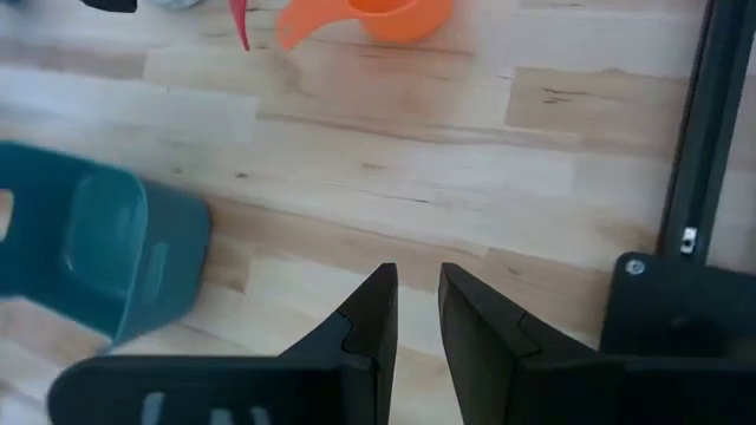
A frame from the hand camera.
**Is the gripper going to be short of the orange cup at column 397, row 21 even after moving 0.3 m in the direction it points?
A) Yes
B) No**
B

**Compute the x-y correction (tool frame, no approach) needed to point the gripper at the orange cup at column 397, row 21.
A) left: 0.000 m / up: 0.091 m
B) left: 0.000 m / down: 0.091 m**
A

